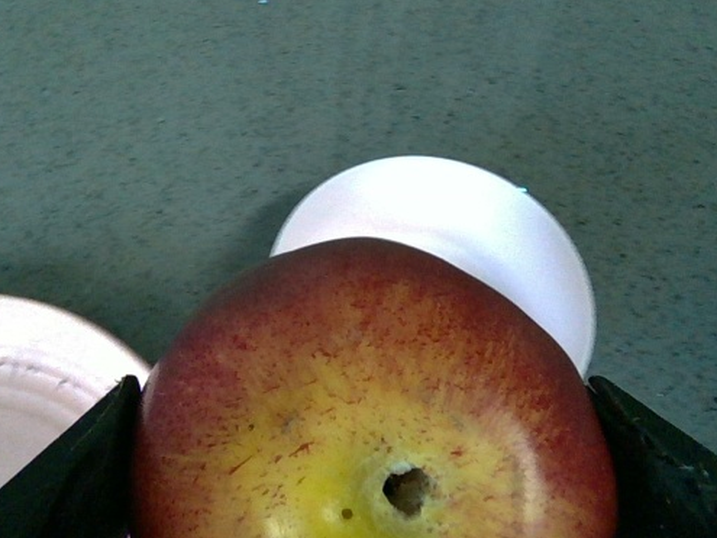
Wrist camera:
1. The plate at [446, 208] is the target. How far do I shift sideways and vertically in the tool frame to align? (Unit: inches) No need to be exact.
Right by 2 in / down by 1 in.
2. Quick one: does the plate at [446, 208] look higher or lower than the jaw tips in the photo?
Higher.
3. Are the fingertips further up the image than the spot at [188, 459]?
Yes.
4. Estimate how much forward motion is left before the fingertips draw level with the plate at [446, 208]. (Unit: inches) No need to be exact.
6 in.
